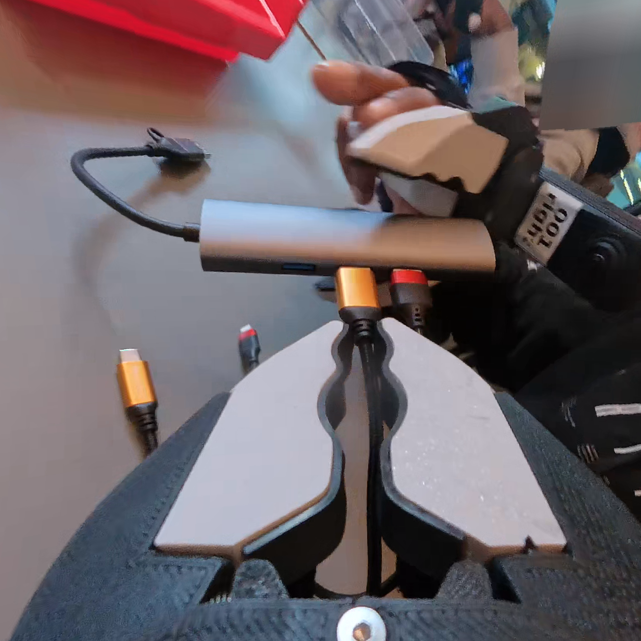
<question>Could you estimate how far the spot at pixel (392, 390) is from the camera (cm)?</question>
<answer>The spot at pixel (392, 390) appears at a camera distance of 9.5 cm.</answer>
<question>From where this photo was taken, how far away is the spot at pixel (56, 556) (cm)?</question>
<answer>The spot at pixel (56, 556) is at a depth of 14.3 cm.</answer>
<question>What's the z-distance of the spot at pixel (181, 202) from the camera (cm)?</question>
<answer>The spot at pixel (181, 202) is at a depth of 26.6 cm.</answer>
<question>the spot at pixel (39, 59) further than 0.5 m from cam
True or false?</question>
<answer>False.</answer>
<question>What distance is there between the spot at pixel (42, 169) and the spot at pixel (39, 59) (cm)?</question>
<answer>Between the spot at pixel (42, 169) and the spot at pixel (39, 59), the distance is 7.2 cm.</answer>
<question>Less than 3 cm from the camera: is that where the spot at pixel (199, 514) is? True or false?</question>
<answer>False.</answer>
